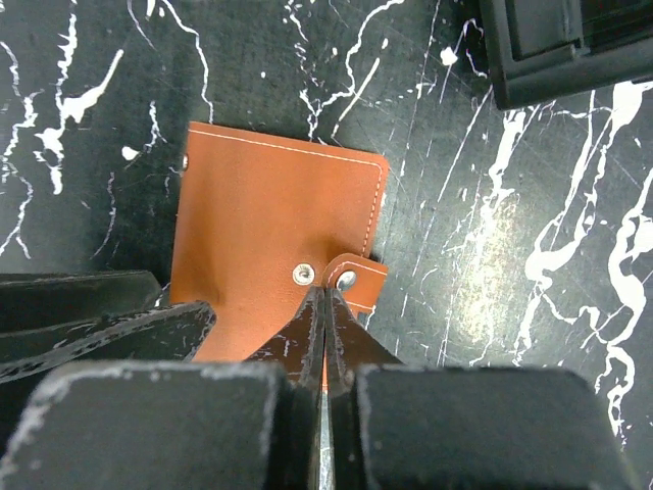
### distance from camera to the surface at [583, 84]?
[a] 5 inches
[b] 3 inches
a

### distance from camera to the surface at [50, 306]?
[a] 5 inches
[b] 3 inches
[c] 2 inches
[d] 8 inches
a

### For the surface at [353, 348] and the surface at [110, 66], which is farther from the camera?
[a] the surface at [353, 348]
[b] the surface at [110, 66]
b

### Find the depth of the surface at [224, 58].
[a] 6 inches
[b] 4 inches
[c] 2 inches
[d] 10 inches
a

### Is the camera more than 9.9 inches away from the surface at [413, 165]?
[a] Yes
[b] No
b

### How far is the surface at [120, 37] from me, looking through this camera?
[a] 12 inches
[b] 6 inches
b

